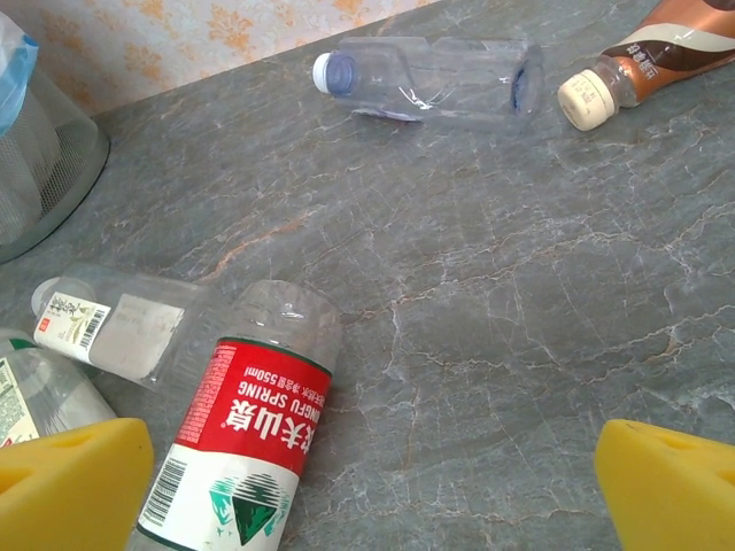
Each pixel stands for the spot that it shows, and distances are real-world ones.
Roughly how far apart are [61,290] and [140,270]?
68mm

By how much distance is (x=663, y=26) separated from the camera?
0.783 feet

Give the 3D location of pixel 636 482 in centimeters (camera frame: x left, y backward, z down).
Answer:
(-4.8, -8.0, 3.8)

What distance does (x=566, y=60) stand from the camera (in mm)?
314

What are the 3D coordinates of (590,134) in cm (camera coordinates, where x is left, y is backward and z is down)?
(-13.4, -27.3, -8.4)

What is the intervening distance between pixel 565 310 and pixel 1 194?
536 millimetres

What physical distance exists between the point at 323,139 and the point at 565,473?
0.301m

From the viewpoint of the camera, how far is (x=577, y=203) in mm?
253

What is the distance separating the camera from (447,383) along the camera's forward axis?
0.755 ft

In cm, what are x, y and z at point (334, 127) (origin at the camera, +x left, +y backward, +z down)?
(3.2, -38.2, -12.3)

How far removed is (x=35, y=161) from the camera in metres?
0.461

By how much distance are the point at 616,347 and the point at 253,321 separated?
175 millimetres

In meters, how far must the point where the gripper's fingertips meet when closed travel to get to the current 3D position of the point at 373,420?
0.149

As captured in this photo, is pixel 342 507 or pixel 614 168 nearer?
pixel 342 507

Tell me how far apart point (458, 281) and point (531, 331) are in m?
0.050

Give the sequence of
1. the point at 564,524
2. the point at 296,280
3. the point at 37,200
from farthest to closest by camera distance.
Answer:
the point at 37,200
the point at 296,280
the point at 564,524

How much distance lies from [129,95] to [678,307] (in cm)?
66.3

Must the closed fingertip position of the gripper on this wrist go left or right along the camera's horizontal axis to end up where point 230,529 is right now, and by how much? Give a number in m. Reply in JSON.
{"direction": "left", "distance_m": 0.059}

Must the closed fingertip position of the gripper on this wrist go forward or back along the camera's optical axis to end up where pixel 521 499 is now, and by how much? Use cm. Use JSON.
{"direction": "forward", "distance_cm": 9.8}

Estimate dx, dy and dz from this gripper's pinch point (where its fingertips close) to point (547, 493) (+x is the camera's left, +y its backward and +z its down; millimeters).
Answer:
(-74, -95, 59)

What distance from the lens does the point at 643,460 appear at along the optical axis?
0.078m

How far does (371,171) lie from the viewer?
1.100 ft

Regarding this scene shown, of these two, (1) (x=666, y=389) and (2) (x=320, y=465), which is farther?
(2) (x=320, y=465)

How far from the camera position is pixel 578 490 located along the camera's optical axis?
0.606 feet

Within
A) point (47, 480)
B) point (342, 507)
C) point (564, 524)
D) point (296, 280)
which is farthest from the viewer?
point (296, 280)

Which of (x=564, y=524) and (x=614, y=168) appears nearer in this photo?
(x=564, y=524)

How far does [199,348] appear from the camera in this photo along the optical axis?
29.5cm
